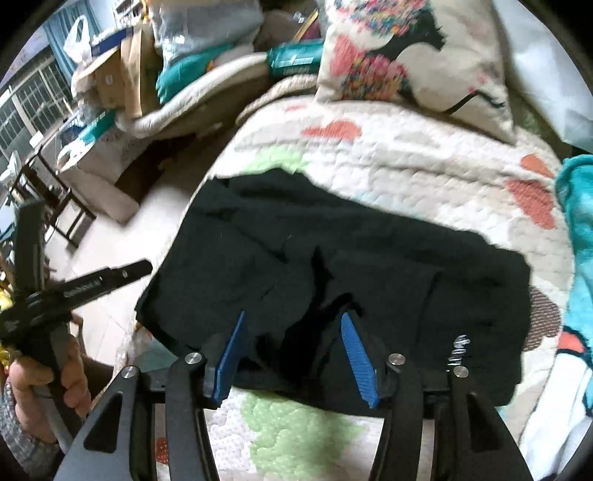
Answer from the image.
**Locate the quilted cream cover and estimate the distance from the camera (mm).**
389,159, 245 mm

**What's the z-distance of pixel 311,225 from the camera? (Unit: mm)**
The camera's distance to pixel 311,225 comes out to 202 mm.

